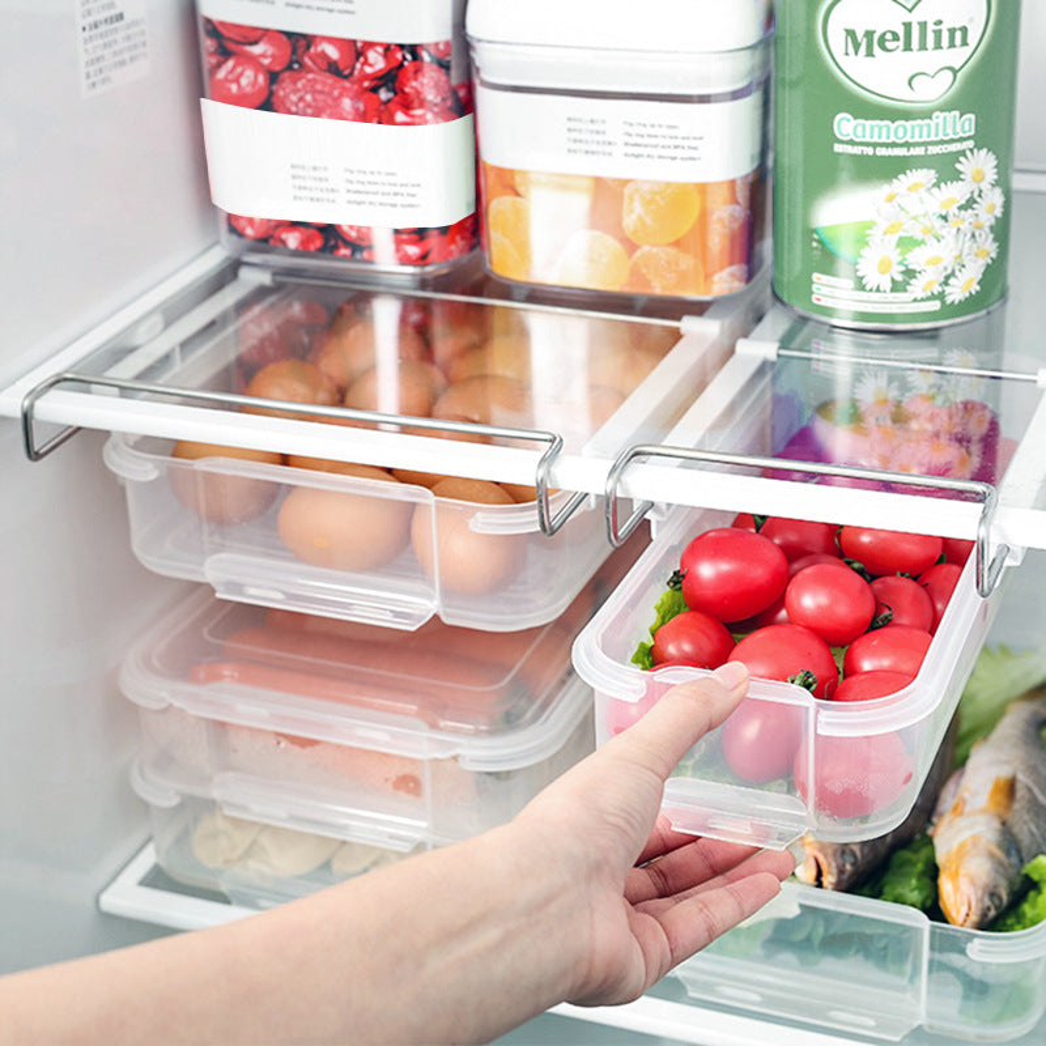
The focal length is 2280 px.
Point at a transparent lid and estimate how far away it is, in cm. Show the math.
Position in the image: (371, 676)
Edges: (124, 668), (587, 692)
Apparent size = √((587 − 124)² + (692 − 668)²) = 464 px
Actual size ≈ 19.4 cm
Distance = focal length × actual size / apparent size = 2280 × 19.4 / 464 = 95.3 cm
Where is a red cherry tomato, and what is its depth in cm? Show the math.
Position in the image: (853, 774)
Edges: (795, 781), (911, 766)
Apparent size = √((911 − 795)² + (781 − 766)²) = 117 px
Actual size ≈ 4.1 cm
Distance = focal length × actual size / apparent size = 2280 × 4.1 / 117 = 79.9 cm
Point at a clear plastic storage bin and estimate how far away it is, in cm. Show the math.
Position in the image: (403, 407)
Edges: (126, 485), (711, 375)
Apparent size = √((711 − 126)² + (485 − 375)²) = 595 px
Actual size ≈ 23.5 cm
Distance = focal length × actual size / apparent size = 2280 × 23.5 / 595 = 90.1 cm
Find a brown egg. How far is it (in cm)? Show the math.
Position in the image: (345, 523)
Edges: (276, 524), (409, 522)
Apparent size = √((409 − 276)² + (524 − 522)²) = 133 px
Actual size ≈ 5.2 cm
Distance = focal length × actual size / apparent size = 2280 × 5.2 / 133 = 89.1 cm
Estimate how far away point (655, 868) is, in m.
0.815
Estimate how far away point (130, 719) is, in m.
1.000
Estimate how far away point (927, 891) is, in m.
0.896
